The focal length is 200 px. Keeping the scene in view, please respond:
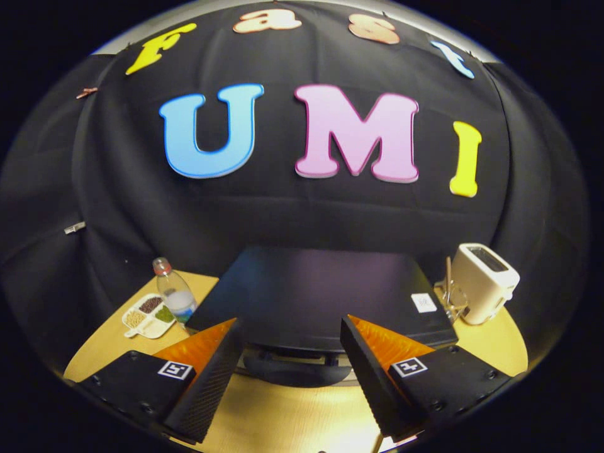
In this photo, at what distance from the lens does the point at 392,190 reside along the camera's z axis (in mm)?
516

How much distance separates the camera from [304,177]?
0.51 m

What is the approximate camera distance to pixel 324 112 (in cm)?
44.3

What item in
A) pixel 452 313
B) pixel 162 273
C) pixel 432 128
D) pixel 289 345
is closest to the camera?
pixel 289 345

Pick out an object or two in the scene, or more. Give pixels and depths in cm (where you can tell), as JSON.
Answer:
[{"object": "divided snack plate", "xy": [149, 319], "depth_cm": 32.2}, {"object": "wooden table", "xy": [289, 421]}, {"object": "bottle", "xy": [175, 293], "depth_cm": 25.9}]

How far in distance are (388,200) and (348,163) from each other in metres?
0.16

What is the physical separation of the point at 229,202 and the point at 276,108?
319 millimetres

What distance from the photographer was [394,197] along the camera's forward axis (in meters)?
0.52

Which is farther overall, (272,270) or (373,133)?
(373,133)

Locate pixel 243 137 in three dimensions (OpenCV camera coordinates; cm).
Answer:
(-14.9, -26.7, 46.4)

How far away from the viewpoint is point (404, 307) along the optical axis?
0.21 metres

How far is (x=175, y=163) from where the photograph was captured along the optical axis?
474 mm

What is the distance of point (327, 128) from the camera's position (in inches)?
18.07

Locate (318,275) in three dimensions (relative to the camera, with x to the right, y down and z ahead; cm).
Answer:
(2.3, 8.1, 28.5)

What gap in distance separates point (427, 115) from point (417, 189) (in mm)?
280

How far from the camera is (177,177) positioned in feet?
1.61

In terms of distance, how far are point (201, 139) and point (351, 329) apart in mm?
583

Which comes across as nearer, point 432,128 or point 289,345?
point 289,345
